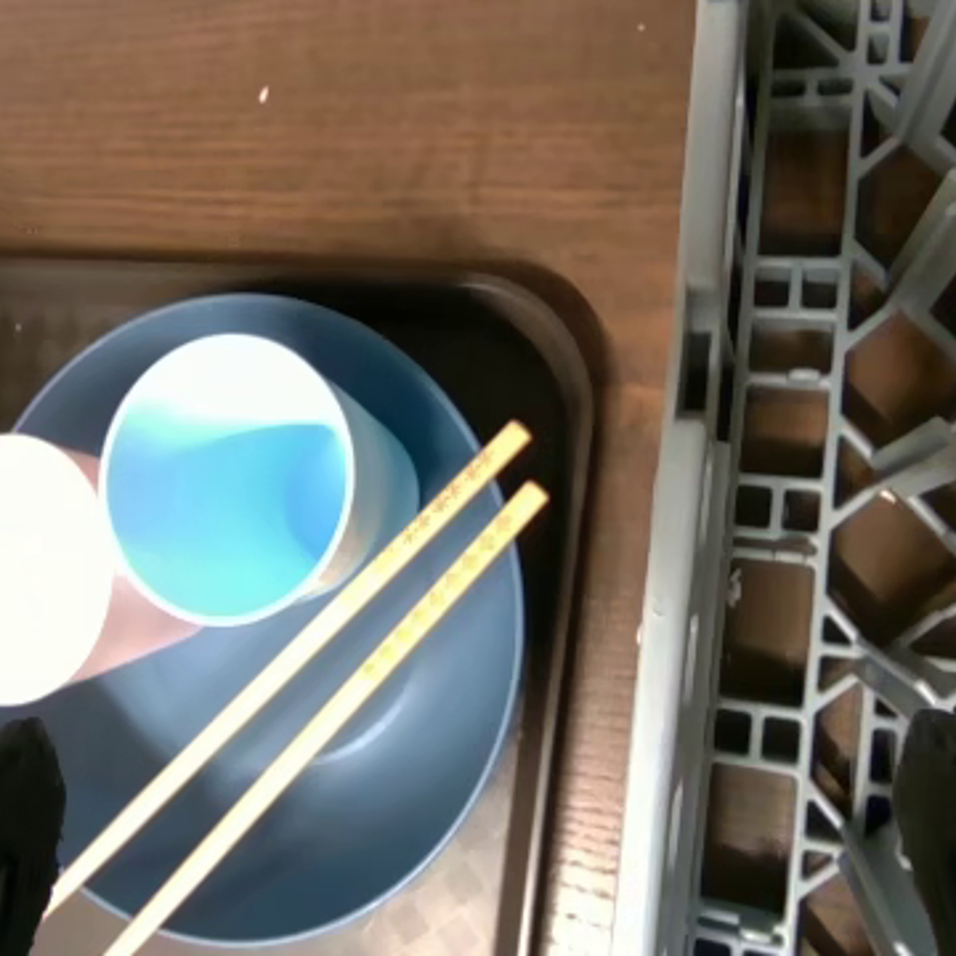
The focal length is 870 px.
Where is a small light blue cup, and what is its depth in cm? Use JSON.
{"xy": [258, 476], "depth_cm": 28.8}
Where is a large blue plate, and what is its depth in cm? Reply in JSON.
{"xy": [365, 821], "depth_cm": 28.2}
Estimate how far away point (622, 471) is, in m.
0.286
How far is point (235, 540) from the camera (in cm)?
26.9
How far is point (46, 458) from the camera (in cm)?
24.4
